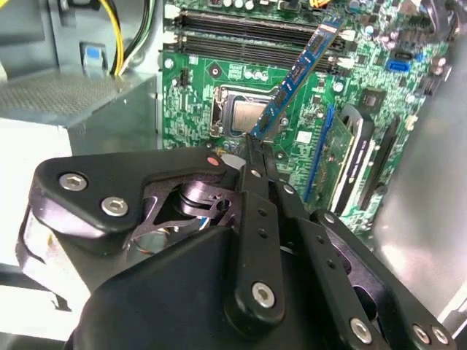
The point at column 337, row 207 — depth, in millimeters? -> 244
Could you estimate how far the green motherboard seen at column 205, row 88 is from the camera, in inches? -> 10.9
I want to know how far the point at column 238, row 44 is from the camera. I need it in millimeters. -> 250
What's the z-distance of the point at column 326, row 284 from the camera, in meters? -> 0.078
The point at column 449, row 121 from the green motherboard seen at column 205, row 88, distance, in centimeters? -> 21.1
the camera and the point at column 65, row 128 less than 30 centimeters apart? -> yes
